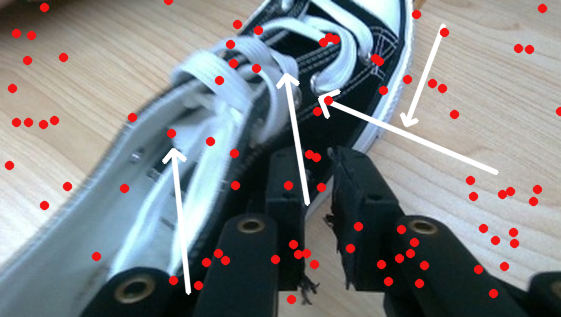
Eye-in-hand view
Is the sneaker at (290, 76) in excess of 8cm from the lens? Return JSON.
{"value": true}
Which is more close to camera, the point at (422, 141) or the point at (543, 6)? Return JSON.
{"value": "point at (422, 141)"}
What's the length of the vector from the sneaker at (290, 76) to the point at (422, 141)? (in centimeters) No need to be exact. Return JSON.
{"value_cm": 12}
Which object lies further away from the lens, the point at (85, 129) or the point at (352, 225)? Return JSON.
{"value": "point at (85, 129)"}
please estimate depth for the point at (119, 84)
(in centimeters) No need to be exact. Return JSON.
{"value_cm": 20}
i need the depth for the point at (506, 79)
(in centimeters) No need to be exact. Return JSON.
{"value_cm": 20}
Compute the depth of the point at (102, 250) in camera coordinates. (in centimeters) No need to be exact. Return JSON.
{"value_cm": 12}
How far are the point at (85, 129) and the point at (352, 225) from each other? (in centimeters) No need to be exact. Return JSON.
{"value_cm": 17}
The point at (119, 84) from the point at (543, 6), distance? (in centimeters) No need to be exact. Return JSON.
{"value_cm": 28}
